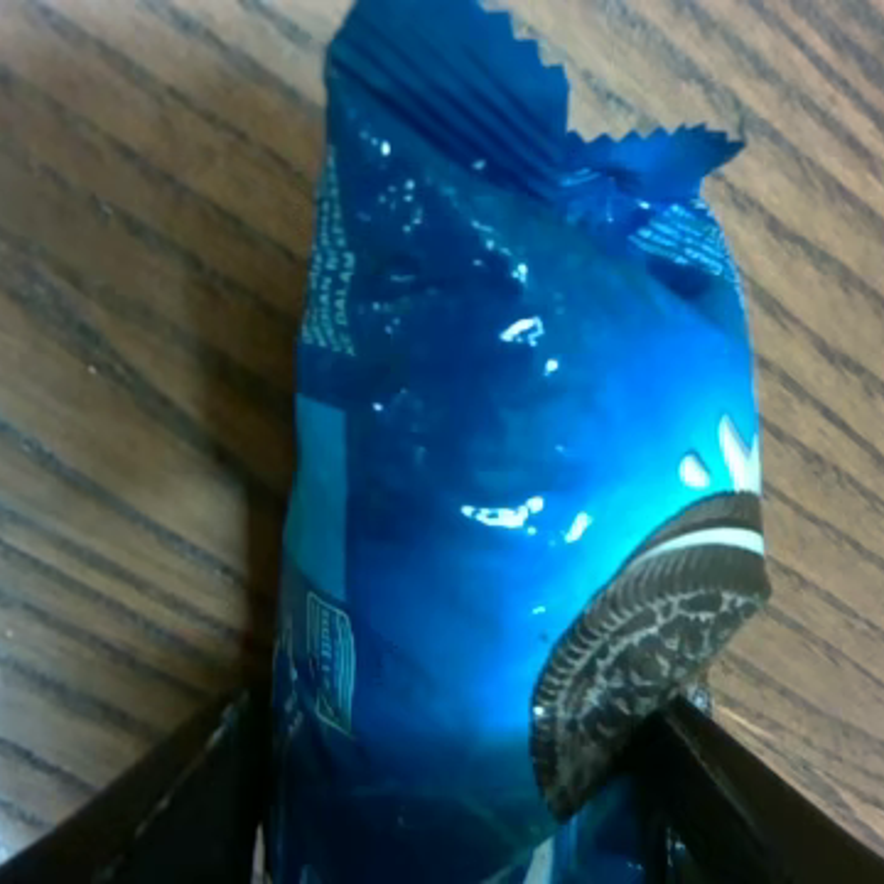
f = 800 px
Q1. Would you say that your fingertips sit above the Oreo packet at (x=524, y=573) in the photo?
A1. no

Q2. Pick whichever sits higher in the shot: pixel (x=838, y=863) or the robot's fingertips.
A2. the robot's fingertips

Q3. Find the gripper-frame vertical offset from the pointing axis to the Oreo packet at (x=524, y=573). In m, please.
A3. up: 0.034

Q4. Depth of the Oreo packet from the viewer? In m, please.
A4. 0.066

